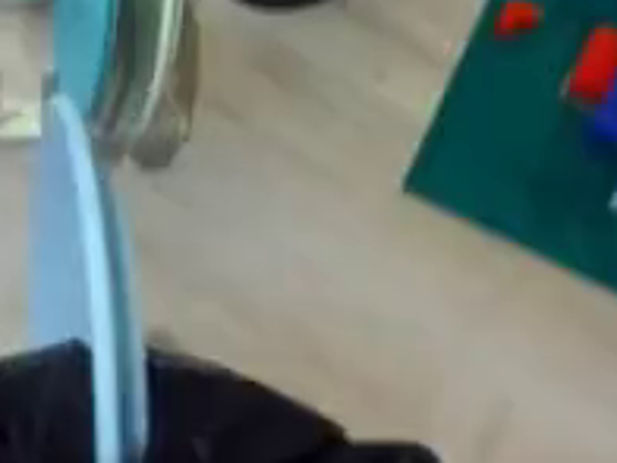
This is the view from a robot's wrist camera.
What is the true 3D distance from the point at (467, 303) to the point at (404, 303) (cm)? ~2.9 centimeters
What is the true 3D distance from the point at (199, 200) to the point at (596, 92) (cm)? ~18.7 centimeters
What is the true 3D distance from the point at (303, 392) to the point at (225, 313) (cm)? ~4.9 centimeters
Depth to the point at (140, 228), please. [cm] ~51.7 centimeters
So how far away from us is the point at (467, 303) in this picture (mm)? ~542 millimeters
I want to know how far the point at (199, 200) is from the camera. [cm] ~52.7 centimeters
